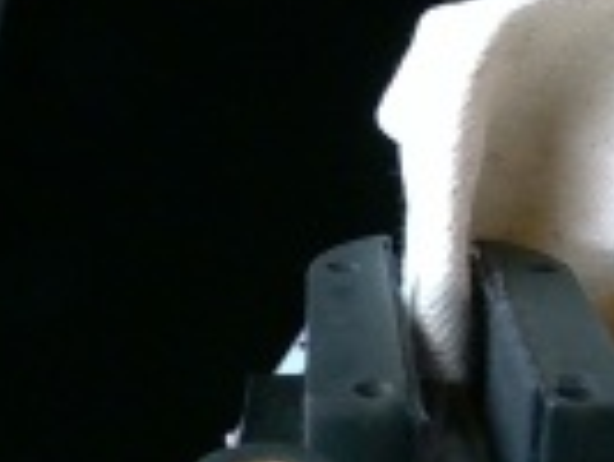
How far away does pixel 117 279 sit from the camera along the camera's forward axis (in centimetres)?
126.2

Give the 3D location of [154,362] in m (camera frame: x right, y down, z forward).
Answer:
(-0.195, 0.170, 1.295)

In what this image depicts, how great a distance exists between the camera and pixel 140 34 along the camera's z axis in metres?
1.216

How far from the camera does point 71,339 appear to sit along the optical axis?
4.126ft

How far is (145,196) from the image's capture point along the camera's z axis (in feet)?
4.112

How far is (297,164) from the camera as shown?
1.305 m

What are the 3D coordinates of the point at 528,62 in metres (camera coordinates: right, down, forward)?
(0.024, -0.018, 0.110)

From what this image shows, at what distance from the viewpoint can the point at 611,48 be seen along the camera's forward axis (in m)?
0.115

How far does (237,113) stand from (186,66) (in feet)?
0.279

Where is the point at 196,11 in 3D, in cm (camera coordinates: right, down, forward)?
(-13.3, -26.6, 123.3)

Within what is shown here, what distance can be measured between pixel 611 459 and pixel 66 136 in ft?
3.878

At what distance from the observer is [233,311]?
1.316 metres

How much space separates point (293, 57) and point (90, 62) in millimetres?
252

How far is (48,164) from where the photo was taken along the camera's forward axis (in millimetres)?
1210

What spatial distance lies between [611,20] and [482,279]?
1.31 inches

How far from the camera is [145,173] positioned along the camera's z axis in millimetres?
1249

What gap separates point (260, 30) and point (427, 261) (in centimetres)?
118.4
